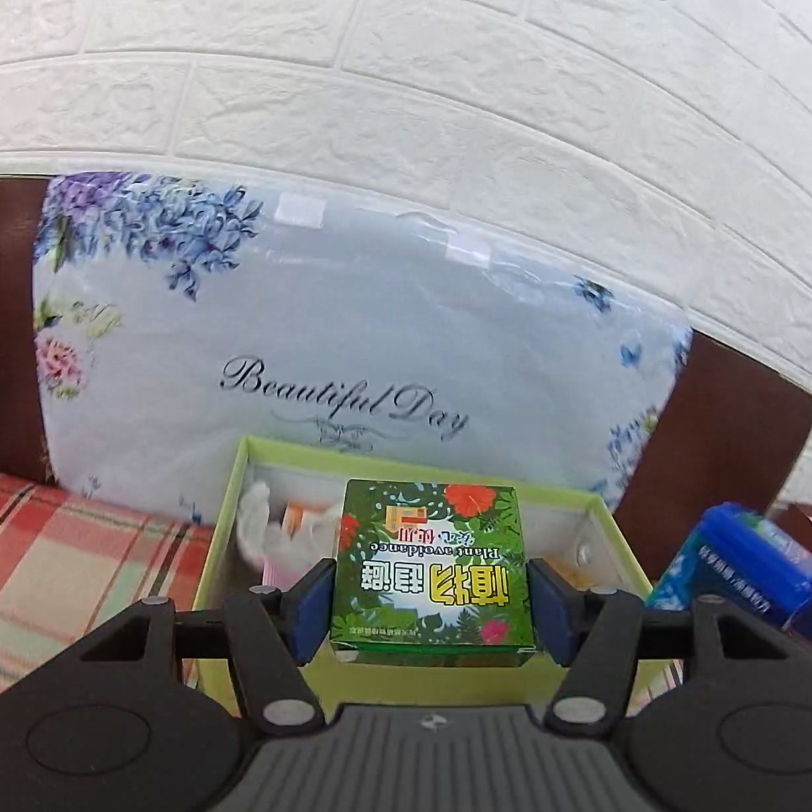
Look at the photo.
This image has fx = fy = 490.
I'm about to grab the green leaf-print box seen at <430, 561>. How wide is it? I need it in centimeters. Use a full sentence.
In reality, the green leaf-print box seen at <430, 561> is 5.5 cm wide.
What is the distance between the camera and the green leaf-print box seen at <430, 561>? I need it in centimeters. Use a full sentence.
The depth at the green leaf-print box seen at <430, 561> is 14.3 cm.
